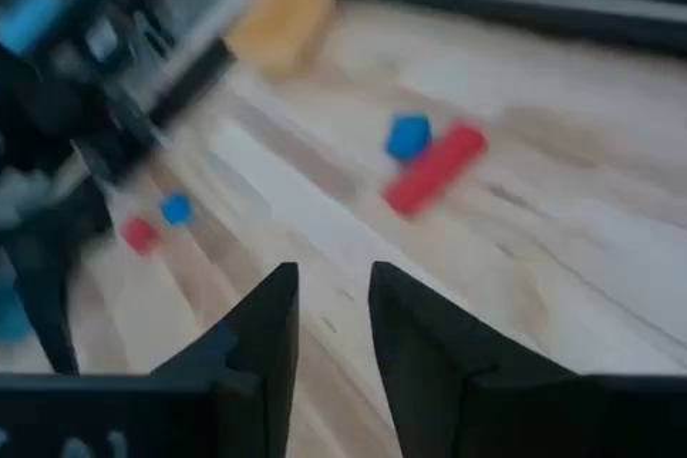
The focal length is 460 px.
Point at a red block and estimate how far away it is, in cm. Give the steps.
Position in the image: (435, 168)
Edge pixels: (395, 210), (476, 128)
Size in pixels = sqrt((476 - 395)^2 + (210 - 128)^2) = 115 px
True size: about 9.3 cm
Distance from the camera = focal length * true size / size in pixels = 460 * 9.3 / 115 = 37.2 cm
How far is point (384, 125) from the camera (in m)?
0.450
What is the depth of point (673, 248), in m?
0.267
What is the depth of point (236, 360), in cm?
6.1
